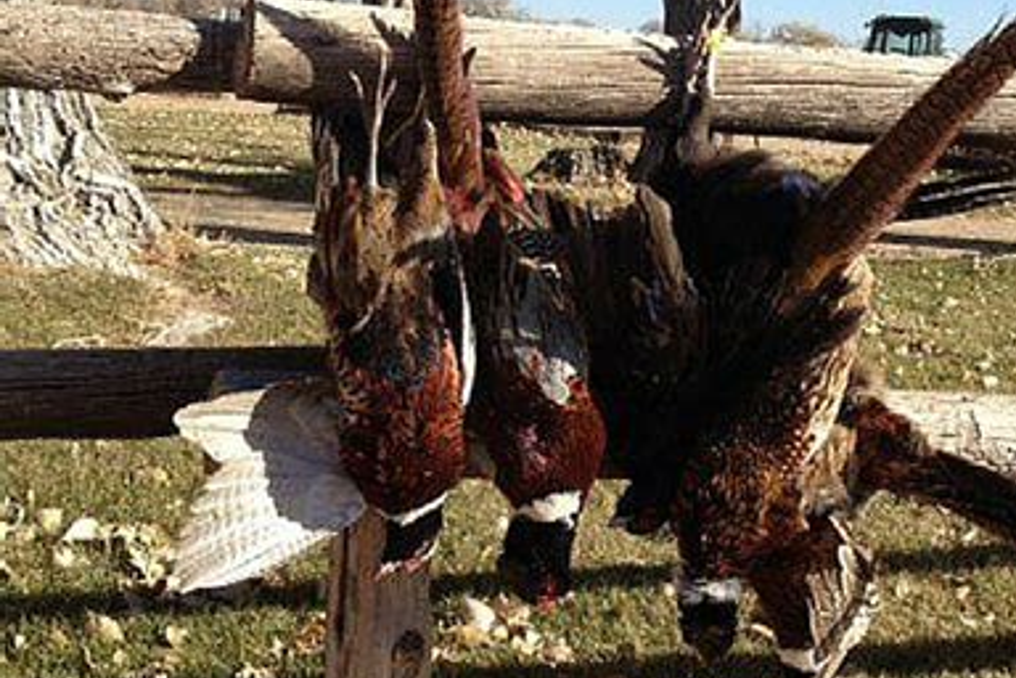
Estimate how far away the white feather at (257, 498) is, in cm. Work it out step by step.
Opposite edges: (267, 383), (267, 573)
Physical span ≈ 25.1 cm
Span in the image = 573 − 383 = 190 px
Focal length ≈ 1430 px
Distance from the camera = focal length × physical span ÷ span in the image = 1430 × 25.1 ÷ 190 = 188.9 cm
